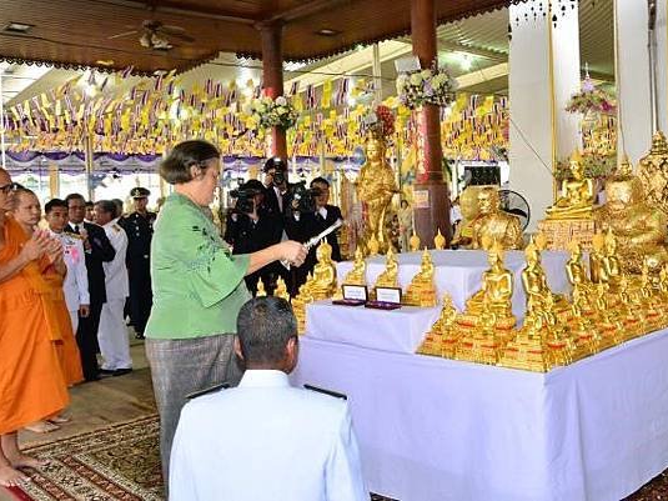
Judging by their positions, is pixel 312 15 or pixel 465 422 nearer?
pixel 465 422

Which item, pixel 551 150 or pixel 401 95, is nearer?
pixel 401 95

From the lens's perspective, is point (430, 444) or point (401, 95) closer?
point (430, 444)

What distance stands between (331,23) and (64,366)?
4419 millimetres

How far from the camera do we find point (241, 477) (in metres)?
1.12

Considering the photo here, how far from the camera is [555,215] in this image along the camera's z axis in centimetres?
322

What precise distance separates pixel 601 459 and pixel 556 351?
34 cm

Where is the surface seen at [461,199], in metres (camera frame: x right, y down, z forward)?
(0.57, -0.23, 3.29)

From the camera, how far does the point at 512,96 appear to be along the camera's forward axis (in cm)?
786

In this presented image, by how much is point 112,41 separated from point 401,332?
5928 millimetres

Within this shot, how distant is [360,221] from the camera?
16.1ft

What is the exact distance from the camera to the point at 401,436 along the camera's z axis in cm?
213

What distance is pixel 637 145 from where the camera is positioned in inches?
277

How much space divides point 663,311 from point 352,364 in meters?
1.10

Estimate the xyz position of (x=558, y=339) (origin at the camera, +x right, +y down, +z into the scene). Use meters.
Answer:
(0.60, 0.23, 1.94)

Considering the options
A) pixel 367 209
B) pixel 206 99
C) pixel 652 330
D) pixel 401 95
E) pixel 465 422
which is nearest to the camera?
pixel 465 422

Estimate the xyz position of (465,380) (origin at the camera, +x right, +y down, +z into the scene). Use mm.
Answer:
(350, 347, 1957)

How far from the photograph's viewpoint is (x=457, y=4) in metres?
6.24

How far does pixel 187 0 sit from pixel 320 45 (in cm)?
198

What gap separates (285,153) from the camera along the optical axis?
670 cm

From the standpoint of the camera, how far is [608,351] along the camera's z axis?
2.11 m

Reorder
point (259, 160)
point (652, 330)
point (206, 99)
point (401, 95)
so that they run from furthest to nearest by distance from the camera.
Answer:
point (259, 160) → point (206, 99) → point (401, 95) → point (652, 330)

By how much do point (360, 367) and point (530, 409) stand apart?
0.60m
